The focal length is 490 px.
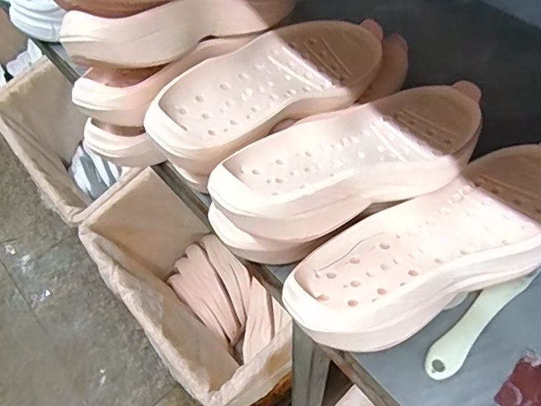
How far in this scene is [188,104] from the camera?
403mm

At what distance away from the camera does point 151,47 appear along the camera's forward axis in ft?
1.259

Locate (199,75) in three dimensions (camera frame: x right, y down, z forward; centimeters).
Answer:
(-6.0, -10.8, 41.3)

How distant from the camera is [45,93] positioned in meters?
1.211

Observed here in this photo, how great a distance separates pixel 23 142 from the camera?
1.166 meters

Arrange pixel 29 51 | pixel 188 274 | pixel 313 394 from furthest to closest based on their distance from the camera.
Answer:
pixel 29 51, pixel 188 274, pixel 313 394

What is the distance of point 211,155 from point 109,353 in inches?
45.91

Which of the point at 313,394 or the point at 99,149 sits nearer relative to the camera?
the point at 99,149

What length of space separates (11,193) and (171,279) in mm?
809

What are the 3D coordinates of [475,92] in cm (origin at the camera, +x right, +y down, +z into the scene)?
(18.8, -10.1, 44.6)

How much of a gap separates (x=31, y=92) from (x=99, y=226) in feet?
1.434

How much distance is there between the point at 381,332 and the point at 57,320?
4.385 ft

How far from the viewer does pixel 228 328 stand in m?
1.169

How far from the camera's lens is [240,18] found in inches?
18.23

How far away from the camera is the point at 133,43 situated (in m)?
0.377

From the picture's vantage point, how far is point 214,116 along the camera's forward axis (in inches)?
15.78

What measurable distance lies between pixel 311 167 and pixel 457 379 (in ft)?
0.605

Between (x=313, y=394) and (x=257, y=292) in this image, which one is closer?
(x=313, y=394)

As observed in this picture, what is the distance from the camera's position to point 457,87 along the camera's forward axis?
451mm

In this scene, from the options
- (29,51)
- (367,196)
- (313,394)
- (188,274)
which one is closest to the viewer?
(367,196)

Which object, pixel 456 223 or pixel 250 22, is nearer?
pixel 456 223

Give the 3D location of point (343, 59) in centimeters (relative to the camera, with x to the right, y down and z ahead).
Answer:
(7.4, -14.5, 49.0)

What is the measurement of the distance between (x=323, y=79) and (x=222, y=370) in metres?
0.691
